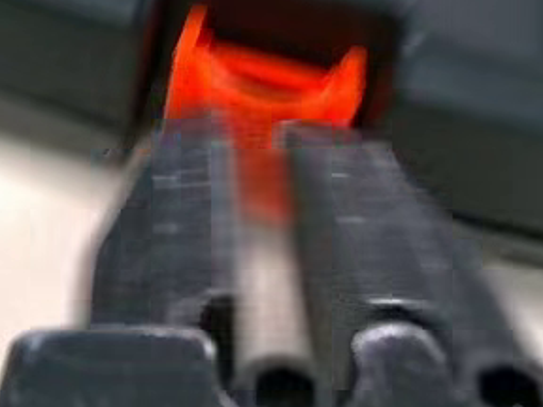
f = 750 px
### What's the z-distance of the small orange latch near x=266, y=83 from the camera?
Roughly 11.0 centimetres.

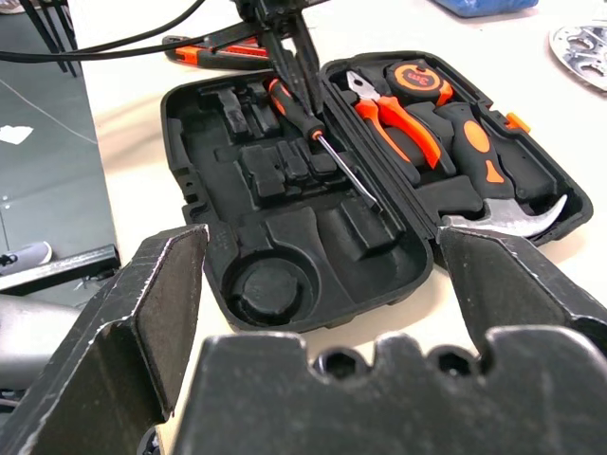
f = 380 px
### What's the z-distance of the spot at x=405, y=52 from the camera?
Roughly 38.8 centimetres.

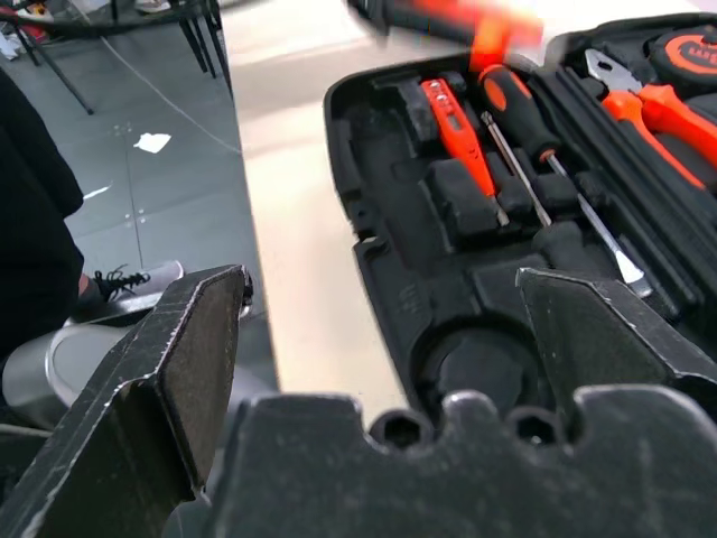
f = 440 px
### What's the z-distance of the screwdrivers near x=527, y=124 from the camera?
Roughly 25.8 centimetres.

